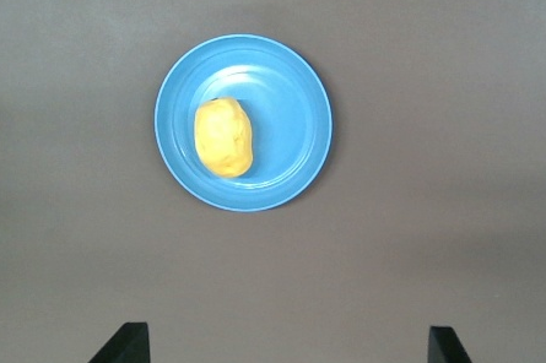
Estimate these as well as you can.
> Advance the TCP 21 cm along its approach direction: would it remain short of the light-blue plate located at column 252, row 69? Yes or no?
Yes.
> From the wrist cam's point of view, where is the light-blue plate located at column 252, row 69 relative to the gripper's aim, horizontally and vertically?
Left by 6.7 cm; up by 12.1 cm.
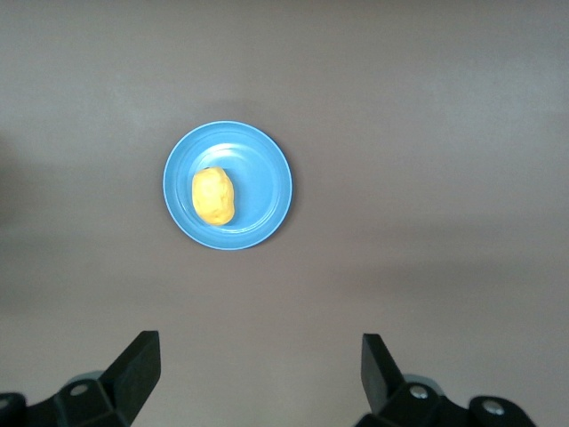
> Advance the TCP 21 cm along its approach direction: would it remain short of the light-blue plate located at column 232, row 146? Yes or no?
Yes.
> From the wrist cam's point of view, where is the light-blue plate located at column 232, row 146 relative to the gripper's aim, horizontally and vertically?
Left by 7.0 cm; up by 12.2 cm.
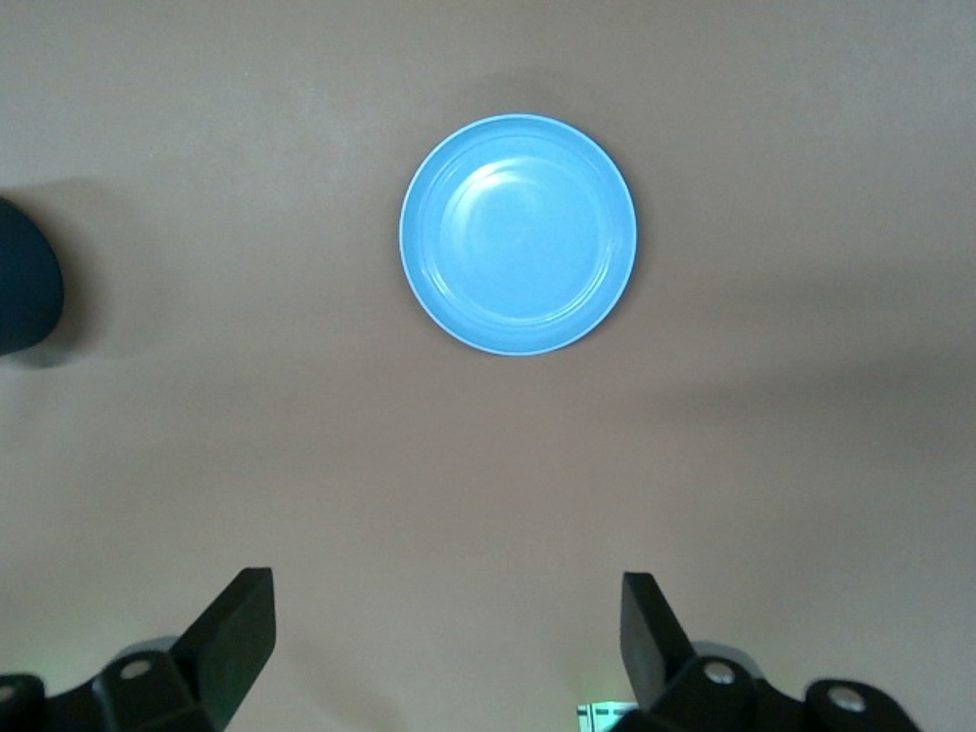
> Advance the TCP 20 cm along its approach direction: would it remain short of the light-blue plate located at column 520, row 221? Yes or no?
Yes.
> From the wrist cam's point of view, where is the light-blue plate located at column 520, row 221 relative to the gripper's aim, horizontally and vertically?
Right by 3.9 cm; up by 14.4 cm.
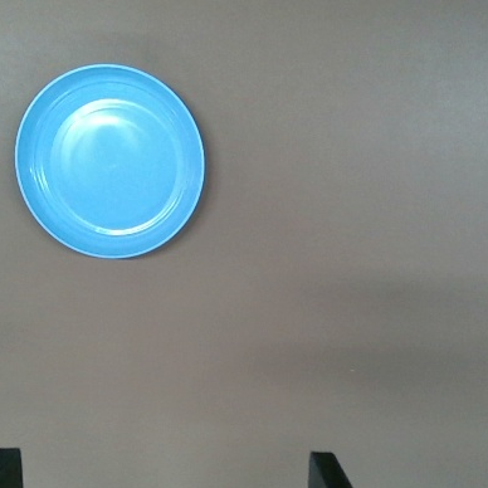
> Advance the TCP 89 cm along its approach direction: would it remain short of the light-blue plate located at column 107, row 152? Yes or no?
No.
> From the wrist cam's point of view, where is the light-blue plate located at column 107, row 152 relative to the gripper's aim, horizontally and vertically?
Left by 8.7 cm; up by 15.8 cm.
